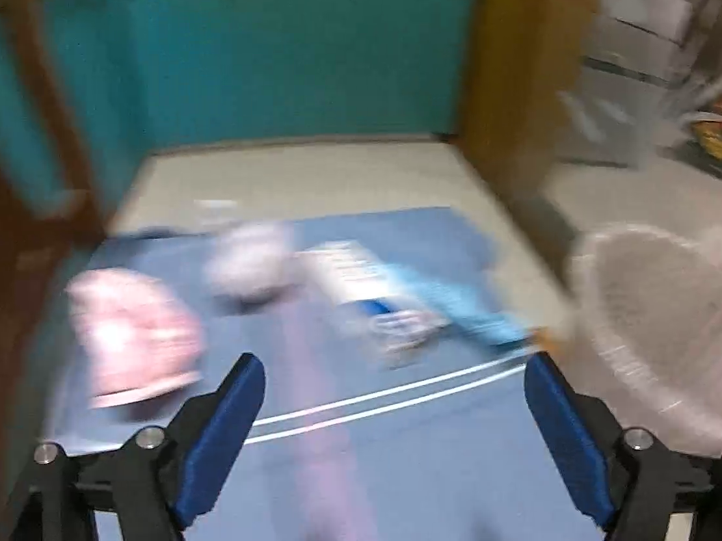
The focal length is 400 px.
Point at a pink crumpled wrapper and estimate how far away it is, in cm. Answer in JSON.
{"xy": [132, 336], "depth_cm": 25.7}
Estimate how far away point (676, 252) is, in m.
0.40
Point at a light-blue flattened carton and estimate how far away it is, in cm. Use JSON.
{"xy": [463, 303], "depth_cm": 31.5}
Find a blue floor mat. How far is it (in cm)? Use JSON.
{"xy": [408, 486], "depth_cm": 22.1}
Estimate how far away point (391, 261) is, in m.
0.39
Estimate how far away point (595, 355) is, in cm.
28.9
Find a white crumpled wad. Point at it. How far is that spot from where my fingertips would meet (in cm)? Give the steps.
Where the fingertips would meet: pixel (392, 358), depth ≈ 13.1 cm
White crumpled wad: pixel (249, 261), depth ≈ 31.7 cm
Ahead = object depth - fingertip depth = 31.7 - 13.1 = 18.6 cm
Right of the fingertips ≈ -11.9 cm
Down from the fingertips ≈ -2.9 cm
Total distance = √(ahead² + right² + down²) = √(18.6² + (-11.9)² + (-2.9)²) = 22.3 cm
